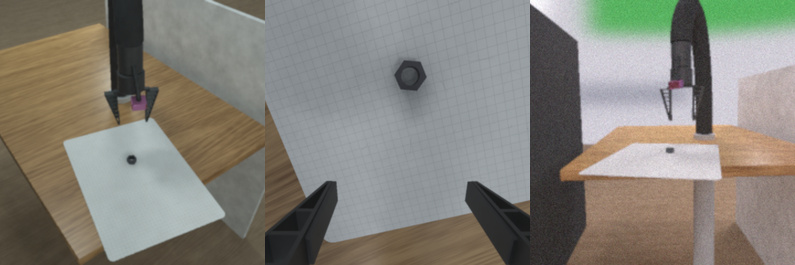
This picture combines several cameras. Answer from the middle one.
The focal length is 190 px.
From the spot at pixel (445, 6), how far is the nut at (419, 72)?
about 0.064 metres
the depth at the nut at (419, 72)?
about 0.173 metres
Between the spot at pixel (445, 6) and the spot at pixel (443, 169), which is nearer the lens?
the spot at pixel (445, 6)
depth from camera for the spot at pixel (381, 50)
about 0.179 metres
depth from camera for the spot at pixel (421, 16)
about 0.174 metres
What distance separates the spot at pixel (501, 179) from the camera?
about 0.217 metres
